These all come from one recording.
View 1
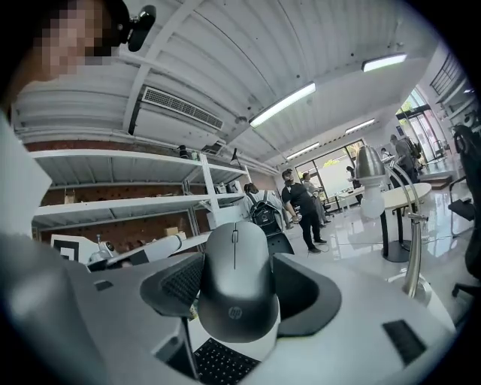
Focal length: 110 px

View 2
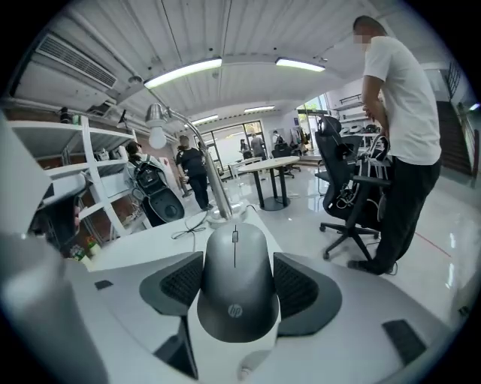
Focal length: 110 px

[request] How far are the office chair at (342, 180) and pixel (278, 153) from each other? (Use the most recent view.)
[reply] Estimated: 2.1 m.
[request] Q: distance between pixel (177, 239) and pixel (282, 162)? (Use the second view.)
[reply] I get 1.4 m.
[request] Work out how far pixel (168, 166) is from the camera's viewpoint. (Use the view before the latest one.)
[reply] 1.1 m from the camera.
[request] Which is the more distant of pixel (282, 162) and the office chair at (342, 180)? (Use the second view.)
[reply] Pixel (282, 162) sits farther back.
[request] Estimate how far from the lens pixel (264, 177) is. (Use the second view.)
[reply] 3.8 m or so.
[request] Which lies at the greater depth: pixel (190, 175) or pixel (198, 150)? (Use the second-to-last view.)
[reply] Pixel (198, 150), by depth.
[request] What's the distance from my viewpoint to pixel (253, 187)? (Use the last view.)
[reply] That's 3.2 m.
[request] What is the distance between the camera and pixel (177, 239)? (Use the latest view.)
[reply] The camera is 0.4 m from pixel (177, 239).
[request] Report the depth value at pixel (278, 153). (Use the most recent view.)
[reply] Maybe 2.6 m.
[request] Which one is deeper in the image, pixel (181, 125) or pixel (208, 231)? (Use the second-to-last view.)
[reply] Pixel (208, 231) is the more distant one.
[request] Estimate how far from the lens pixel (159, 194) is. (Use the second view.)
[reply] That's 1.2 m.
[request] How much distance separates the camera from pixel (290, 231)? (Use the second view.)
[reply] 1.3 m or so.
